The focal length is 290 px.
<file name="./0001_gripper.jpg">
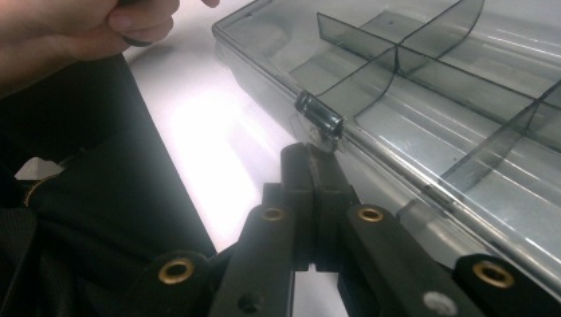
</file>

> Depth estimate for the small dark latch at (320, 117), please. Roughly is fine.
The small dark latch at (320, 117) sits about 86 mm away.
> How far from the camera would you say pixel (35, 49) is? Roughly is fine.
Looks like 224 mm.
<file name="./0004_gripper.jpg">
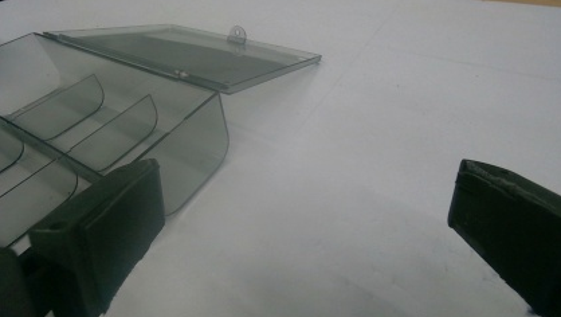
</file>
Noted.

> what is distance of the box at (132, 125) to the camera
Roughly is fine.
Looks like 201 mm.
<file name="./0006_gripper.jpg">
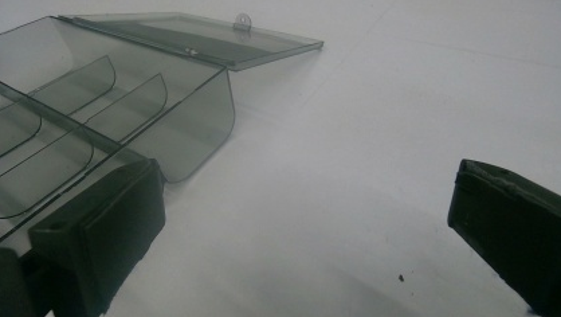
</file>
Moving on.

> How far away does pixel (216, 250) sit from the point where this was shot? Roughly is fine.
Roughly 133 mm.
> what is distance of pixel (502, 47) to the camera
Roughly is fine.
The depth is 243 mm.
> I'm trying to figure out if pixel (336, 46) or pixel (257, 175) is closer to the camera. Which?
I'd say pixel (257, 175).
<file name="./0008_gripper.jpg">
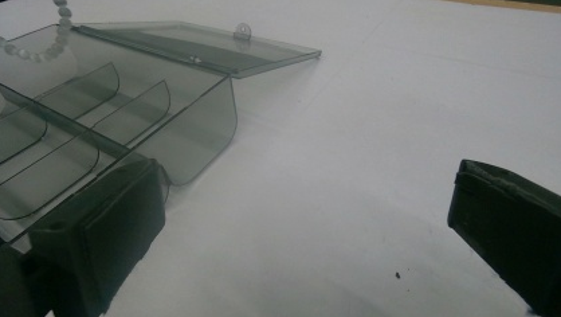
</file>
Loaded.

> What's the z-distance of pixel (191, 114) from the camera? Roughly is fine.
148 mm.
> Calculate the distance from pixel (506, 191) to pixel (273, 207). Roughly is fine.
I'd say 105 mm.
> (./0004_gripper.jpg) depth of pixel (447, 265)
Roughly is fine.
Pixel (447, 265) sits about 124 mm away.
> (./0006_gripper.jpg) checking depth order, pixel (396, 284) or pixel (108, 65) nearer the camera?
Pixel (396, 284), it seems.
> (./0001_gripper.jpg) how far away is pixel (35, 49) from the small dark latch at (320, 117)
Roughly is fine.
Around 253 mm, point to point.
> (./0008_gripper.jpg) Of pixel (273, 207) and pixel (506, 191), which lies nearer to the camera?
That's pixel (506, 191).
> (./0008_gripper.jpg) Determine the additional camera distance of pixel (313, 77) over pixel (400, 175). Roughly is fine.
Looks like 78 mm.
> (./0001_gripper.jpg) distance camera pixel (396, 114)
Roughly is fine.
Roughly 138 mm from the viewpoint.
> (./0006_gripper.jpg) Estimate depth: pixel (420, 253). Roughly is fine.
126 mm, roughly.
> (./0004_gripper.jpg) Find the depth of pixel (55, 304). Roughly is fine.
It's roughly 53 mm from the lens.
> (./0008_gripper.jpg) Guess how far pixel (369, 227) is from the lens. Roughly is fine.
Roughly 143 mm from the viewpoint.
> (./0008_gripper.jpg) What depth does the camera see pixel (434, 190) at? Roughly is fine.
Around 157 mm.
